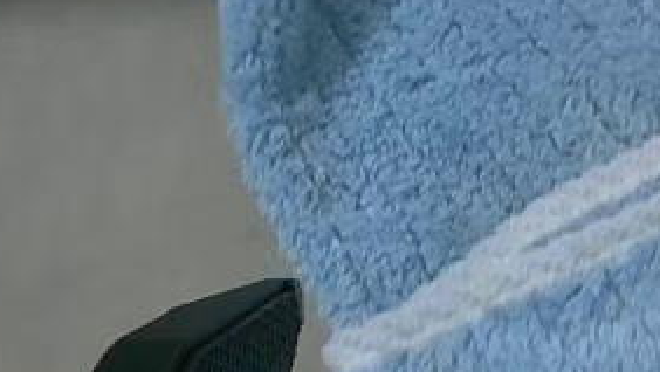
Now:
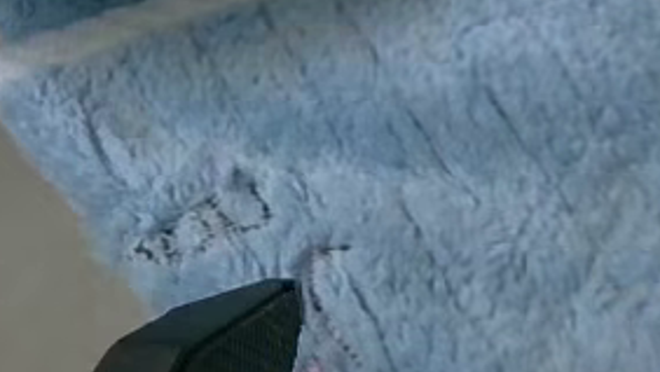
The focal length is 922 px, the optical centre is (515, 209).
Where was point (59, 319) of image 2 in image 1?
out of view
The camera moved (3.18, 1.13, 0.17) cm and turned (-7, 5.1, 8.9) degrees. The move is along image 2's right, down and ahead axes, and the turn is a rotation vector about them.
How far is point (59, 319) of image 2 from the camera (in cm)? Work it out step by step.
In image 1: out of view, so can't triangulate
Depth: about 15.8 cm
